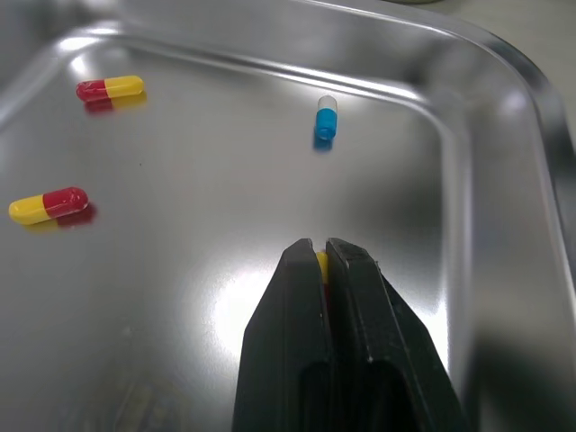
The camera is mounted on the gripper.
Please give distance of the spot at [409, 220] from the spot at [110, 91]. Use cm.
12 centimeters
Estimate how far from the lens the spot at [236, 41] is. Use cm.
15 centimeters
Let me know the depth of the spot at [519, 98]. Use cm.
12 centimeters
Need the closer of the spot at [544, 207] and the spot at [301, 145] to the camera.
The spot at [544, 207]
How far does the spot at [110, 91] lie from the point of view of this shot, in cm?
13 centimeters
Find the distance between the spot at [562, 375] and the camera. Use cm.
7 centimeters
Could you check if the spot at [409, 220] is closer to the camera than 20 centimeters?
Yes
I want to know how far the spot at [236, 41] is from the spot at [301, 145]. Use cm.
6 centimeters
